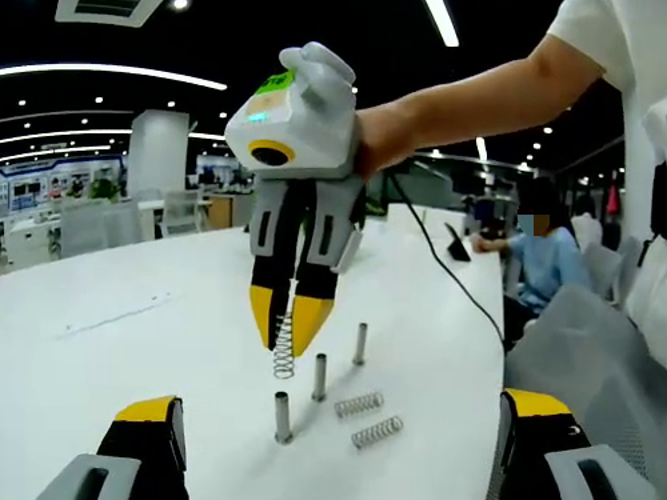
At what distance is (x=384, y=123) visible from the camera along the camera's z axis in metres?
0.204

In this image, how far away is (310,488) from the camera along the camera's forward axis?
6.56 inches

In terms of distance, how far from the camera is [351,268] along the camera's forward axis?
0.801 metres

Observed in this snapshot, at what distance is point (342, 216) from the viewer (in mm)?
184

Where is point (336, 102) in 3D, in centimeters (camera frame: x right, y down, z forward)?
(0.2, -8.4, 14.4)

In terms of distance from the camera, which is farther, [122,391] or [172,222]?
[172,222]

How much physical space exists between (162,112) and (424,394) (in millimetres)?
6287

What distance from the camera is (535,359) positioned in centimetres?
29.2

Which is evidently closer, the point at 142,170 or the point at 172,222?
the point at 172,222

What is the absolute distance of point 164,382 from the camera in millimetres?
266

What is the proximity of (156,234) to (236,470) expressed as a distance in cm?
321.2

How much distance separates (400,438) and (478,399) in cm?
12.4

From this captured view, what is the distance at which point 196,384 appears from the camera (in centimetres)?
27.6

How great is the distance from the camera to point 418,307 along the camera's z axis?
0.556 meters

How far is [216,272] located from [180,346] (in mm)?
344

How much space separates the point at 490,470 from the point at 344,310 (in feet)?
1.263

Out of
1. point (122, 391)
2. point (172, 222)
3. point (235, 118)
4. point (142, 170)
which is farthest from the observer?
point (142, 170)

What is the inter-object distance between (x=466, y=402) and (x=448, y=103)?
32.6 cm

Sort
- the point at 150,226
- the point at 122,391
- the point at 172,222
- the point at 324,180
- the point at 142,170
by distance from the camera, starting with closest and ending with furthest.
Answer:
1. the point at 324,180
2. the point at 122,391
3. the point at 150,226
4. the point at 172,222
5. the point at 142,170

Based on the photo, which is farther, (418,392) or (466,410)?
(418,392)

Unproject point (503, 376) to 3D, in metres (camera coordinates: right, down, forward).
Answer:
(0.260, 0.189, 0.341)

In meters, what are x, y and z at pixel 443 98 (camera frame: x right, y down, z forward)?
(0.098, -0.139, 0.214)

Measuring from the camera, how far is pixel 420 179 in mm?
5491
